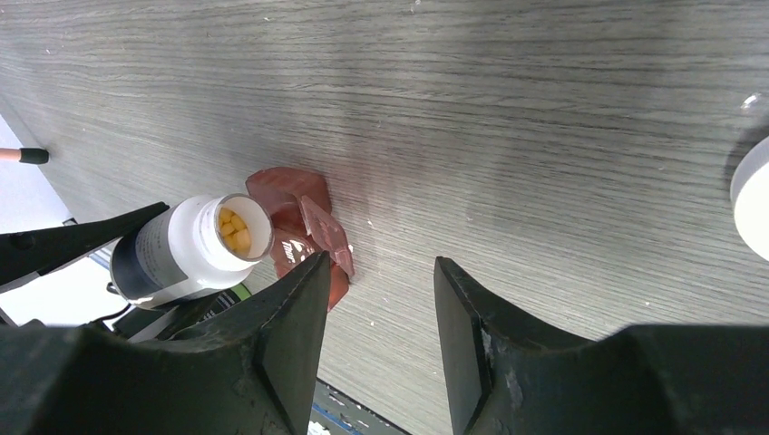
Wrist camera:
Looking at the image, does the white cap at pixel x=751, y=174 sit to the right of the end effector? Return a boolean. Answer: true
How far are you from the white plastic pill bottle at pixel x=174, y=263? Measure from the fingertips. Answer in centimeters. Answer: roughly 10.2 cm
